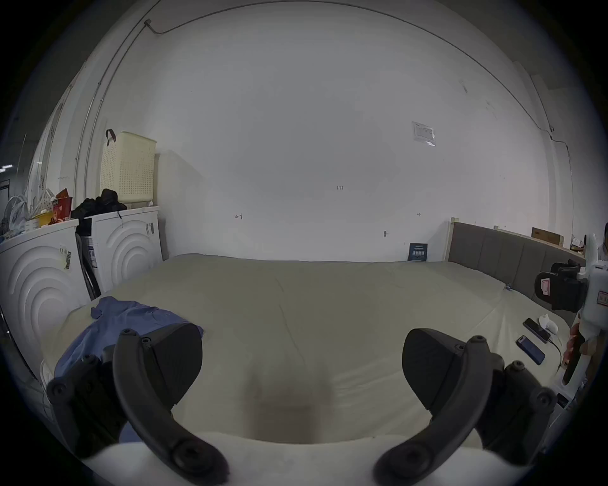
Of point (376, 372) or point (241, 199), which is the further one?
point (241, 199)

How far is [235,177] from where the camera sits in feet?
3.443

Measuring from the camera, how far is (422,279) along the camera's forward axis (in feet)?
2.617

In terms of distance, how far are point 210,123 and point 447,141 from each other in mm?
1825

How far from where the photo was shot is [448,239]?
3.686 ft

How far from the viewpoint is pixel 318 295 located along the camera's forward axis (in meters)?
0.672

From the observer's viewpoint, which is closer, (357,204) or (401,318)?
(401,318)

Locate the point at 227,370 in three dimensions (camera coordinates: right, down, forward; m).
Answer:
(-0.165, 0.273, 0.302)

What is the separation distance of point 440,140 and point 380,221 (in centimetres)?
89.5

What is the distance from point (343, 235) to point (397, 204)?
1.468 ft

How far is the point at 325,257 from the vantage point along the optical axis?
116.9cm

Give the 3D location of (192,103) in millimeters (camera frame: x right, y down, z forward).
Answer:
(-841, -1054, 897)

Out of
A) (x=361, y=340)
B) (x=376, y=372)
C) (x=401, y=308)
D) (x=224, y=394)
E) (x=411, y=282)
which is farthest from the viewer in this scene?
(x=411, y=282)

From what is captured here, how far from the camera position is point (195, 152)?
3.267 feet

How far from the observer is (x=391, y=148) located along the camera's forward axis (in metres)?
1.030

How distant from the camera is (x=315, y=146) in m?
1.023

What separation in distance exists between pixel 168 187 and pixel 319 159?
1099mm

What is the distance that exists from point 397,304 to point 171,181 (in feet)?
5.090

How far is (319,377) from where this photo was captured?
12.09 inches

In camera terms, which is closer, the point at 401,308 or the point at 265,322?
the point at 265,322

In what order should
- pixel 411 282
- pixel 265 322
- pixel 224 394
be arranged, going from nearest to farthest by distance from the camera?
pixel 224 394, pixel 265 322, pixel 411 282

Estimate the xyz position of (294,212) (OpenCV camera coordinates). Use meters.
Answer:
(-0.062, -0.194, 1.108)

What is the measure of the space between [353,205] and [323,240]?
29.8 centimetres
